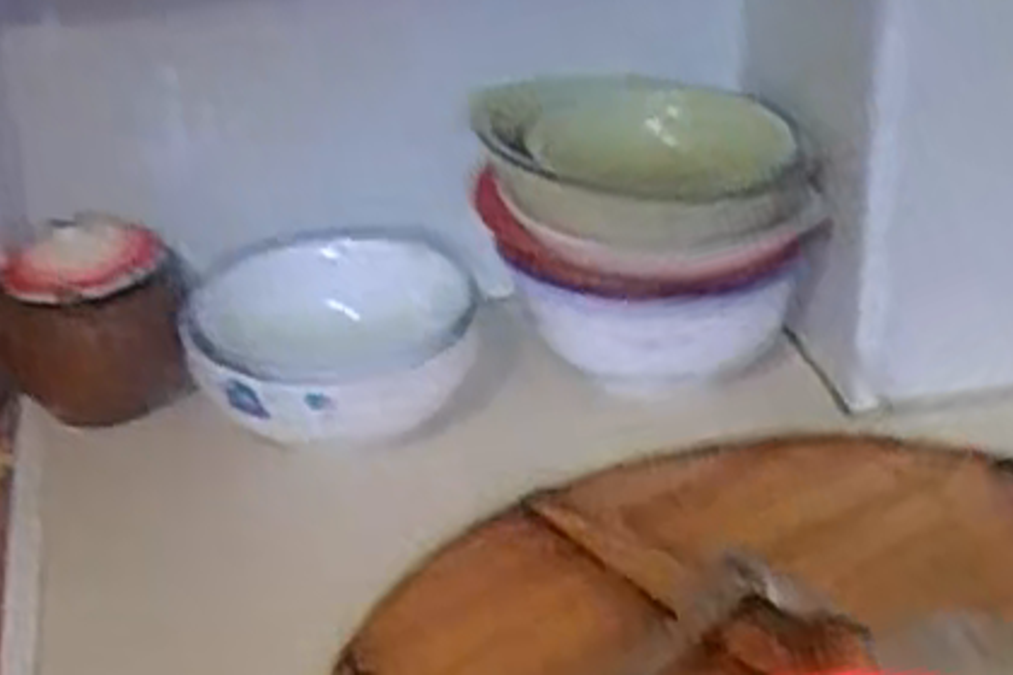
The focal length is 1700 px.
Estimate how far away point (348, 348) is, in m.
1.071
